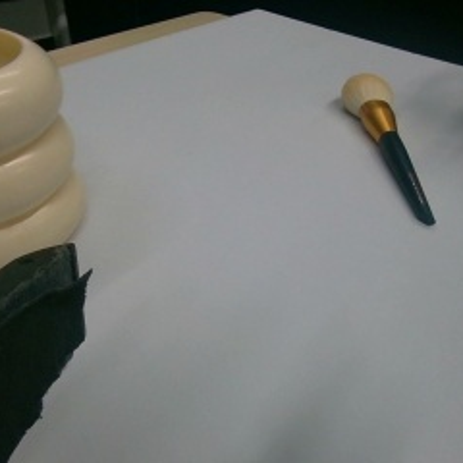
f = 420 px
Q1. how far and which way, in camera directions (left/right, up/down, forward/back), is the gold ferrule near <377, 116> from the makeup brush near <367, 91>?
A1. 0.1 inches right, 1.1 inches down, 0.7 inches back

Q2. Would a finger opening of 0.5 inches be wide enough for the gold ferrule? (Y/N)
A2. N

